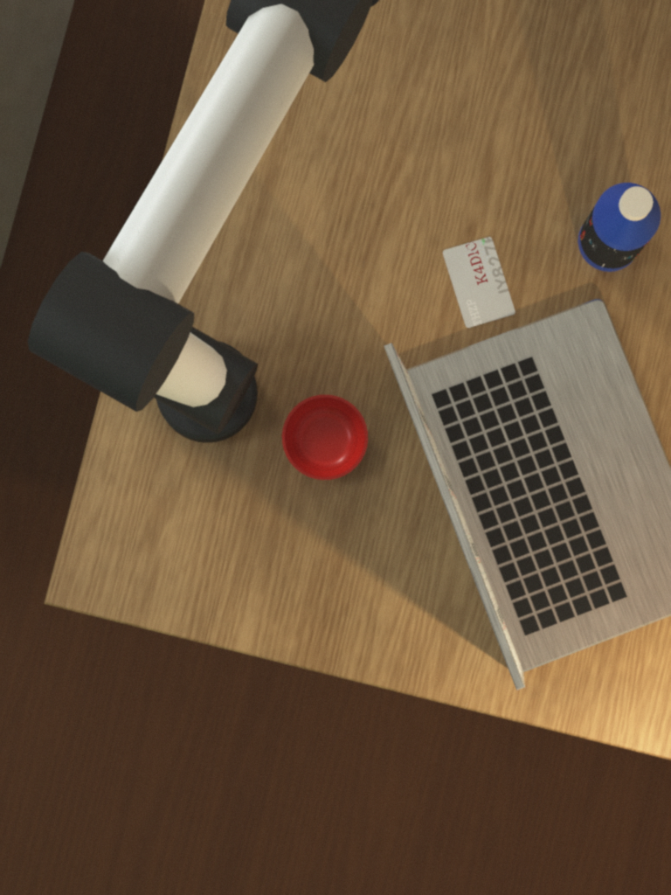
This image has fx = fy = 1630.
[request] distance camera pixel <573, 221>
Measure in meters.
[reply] about 1.70 metres
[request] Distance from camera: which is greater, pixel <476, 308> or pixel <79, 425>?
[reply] pixel <79, 425>
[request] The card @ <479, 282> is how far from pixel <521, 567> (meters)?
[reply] about 0.30 metres
